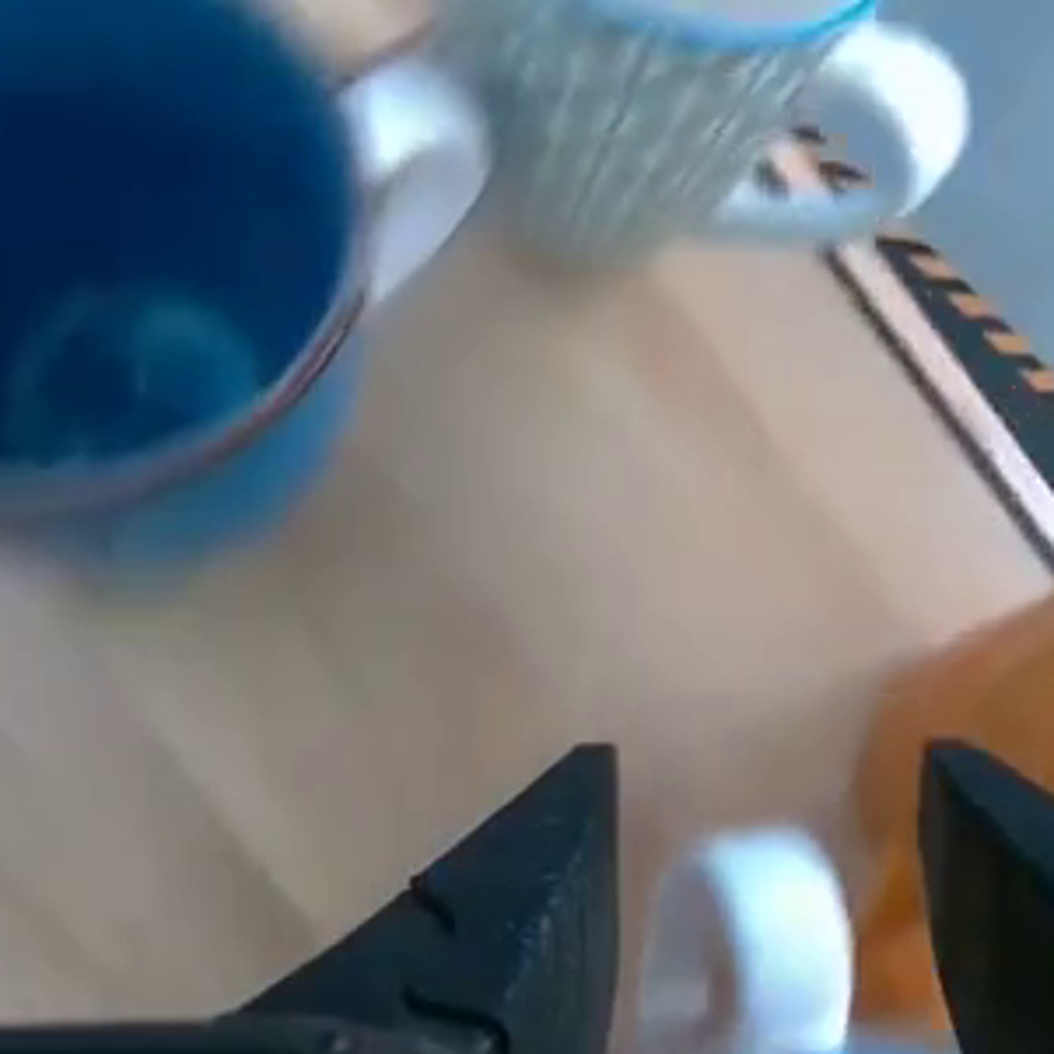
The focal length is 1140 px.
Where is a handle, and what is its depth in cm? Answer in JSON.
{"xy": [414, 120], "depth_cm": 18.8}
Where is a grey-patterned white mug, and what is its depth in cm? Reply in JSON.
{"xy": [646, 68], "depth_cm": 18.5}
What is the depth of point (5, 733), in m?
0.27
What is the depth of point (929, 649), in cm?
28.6
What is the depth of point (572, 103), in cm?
19.8
